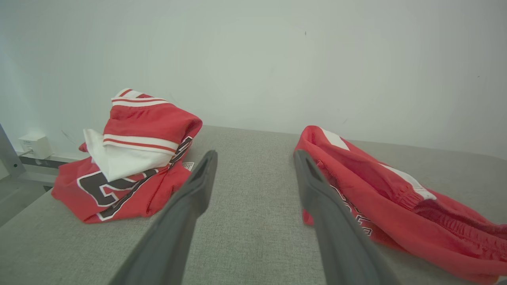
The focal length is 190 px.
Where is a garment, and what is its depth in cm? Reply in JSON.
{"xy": [410, 219], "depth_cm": 20.6}
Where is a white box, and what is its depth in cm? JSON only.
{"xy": [41, 147], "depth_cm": 71.3}
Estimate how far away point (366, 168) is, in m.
0.249
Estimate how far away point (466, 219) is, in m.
0.203
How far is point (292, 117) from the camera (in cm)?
63.7
